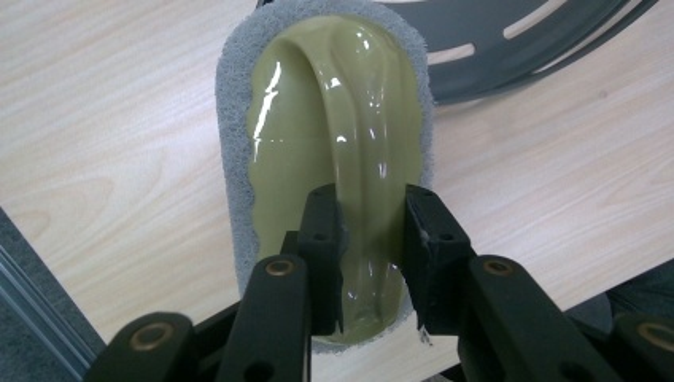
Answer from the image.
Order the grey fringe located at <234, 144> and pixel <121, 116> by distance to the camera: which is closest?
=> grey fringe located at <234, 144>
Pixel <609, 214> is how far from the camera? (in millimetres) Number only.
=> 266
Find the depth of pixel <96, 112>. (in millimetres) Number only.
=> 220
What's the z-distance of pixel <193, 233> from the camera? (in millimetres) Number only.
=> 242
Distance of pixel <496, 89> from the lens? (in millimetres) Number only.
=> 229
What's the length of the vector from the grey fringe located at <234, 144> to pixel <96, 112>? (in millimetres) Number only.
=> 166
